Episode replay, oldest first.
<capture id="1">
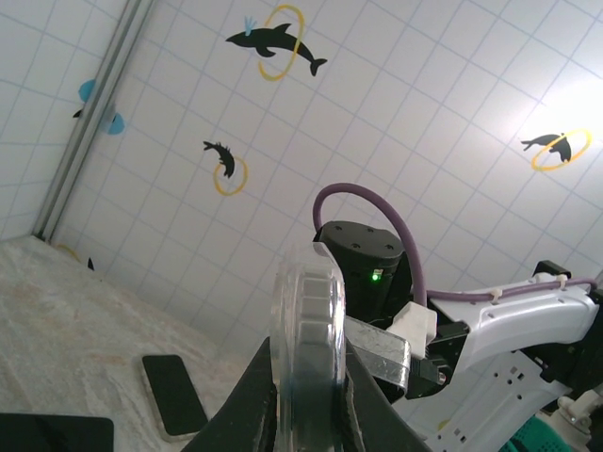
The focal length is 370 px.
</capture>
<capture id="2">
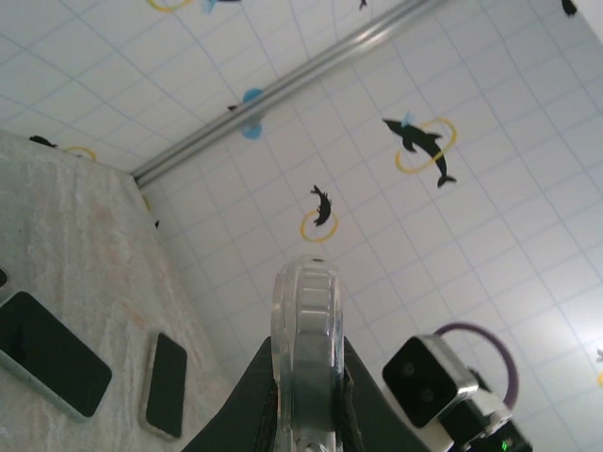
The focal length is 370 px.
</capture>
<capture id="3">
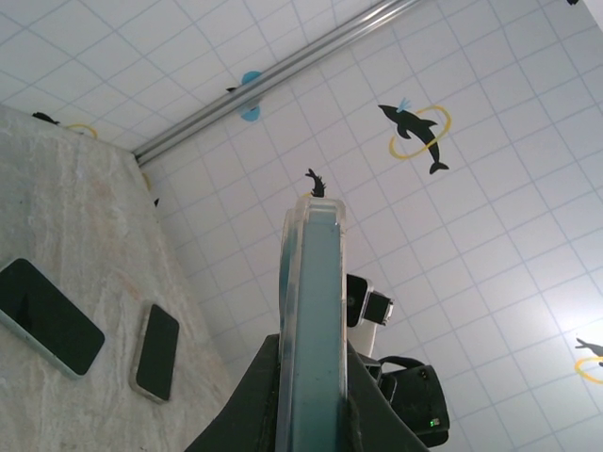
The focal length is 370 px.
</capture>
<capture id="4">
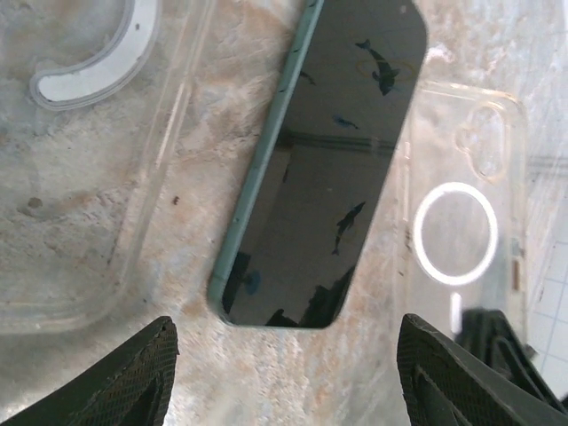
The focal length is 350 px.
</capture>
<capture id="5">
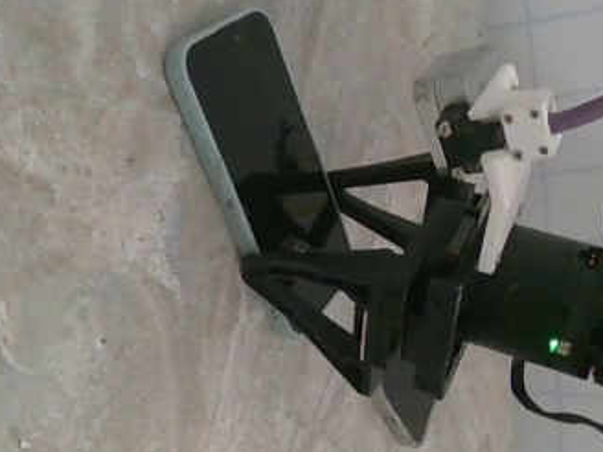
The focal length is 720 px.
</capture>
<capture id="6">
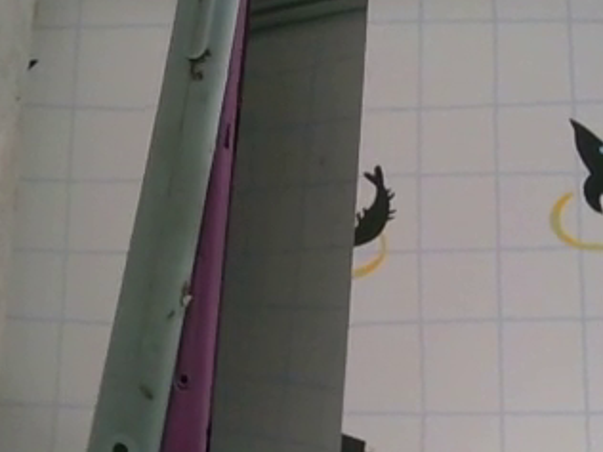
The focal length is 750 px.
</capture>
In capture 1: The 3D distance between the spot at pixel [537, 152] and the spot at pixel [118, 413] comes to 82.8cm.
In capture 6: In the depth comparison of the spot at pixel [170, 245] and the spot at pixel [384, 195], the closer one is the spot at pixel [170, 245].
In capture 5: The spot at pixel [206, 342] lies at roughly 30.9cm from the camera.
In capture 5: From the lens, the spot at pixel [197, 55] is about 30.2cm away.
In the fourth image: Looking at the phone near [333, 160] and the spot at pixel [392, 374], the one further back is the spot at pixel [392, 374].
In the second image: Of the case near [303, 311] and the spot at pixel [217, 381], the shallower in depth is the case near [303, 311].
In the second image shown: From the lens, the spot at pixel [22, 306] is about 38.3cm away.
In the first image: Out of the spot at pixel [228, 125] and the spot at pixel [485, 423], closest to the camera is the spot at pixel [485, 423].
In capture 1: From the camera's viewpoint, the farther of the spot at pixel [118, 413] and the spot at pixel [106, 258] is the spot at pixel [106, 258].
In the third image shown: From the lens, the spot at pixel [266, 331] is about 80.2cm away.
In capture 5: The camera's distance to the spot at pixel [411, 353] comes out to 29.4cm.
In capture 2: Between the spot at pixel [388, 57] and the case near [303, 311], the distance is 80.7cm.
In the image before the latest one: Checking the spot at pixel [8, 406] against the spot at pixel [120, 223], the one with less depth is the spot at pixel [8, 406].
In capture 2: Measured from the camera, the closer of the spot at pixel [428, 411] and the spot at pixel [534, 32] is the spot at pixel [428, 411].
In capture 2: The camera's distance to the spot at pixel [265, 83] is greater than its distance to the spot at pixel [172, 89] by 12.4cm.
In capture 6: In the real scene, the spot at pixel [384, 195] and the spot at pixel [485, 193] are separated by 9.7cm, point to point.
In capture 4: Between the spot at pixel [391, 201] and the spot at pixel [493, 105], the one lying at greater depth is the spot at pixel [493, 105].
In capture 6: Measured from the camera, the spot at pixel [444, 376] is 68.7cm away.
